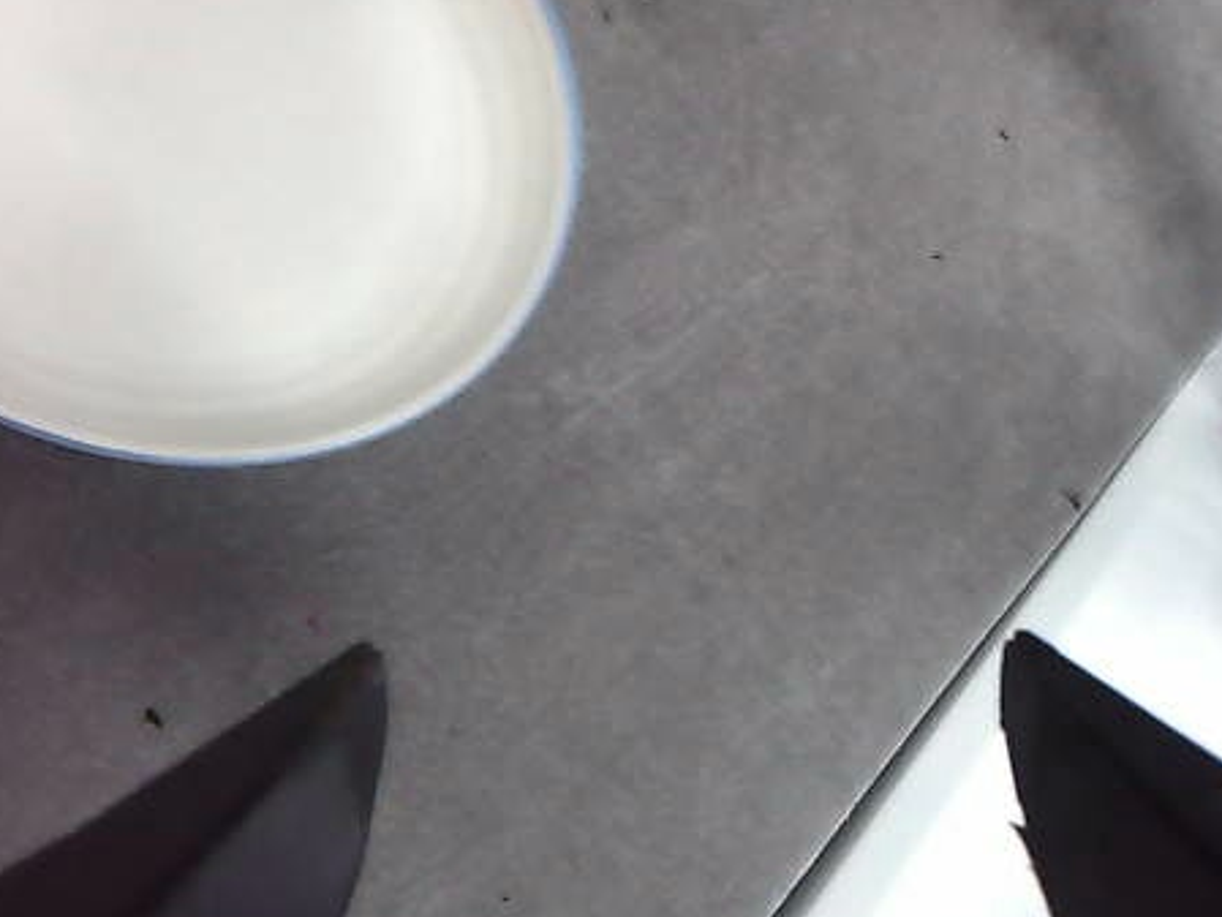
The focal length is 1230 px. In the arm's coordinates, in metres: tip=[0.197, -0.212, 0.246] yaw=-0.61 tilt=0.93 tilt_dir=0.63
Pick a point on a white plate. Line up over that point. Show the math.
White plate: at (137, 102)
Spot straight below the gripper: (341, 905)
Offset right in the image ~ -0.082 m
Offset up in the image ~ 0.166 m
Image right, in the arm's axes = (cos(yaw), sin(yaw)) = (cos(-0.61), sin(-0.61)) = (0.820, -0.573)
Image up, in the arm's axes = (-sin(yaw), cos(yaw)) = (0.573, 0.820)
Move = offset right * image right + offset up * image up = -0.082 * (0.820, -0.573) + 0.166 * (0.573, 0.820) = (0.028, 0.183) m
Goal = tip + move = (0.197, -0.212) + (0.028, 0.183) = (0.225, -0.029) m
Length of the move = sqrt(0.028**2 + 0.183**2) = 0.185 m
Already lined up (within 0.02 m)? 0.185 >= 0.02, so no
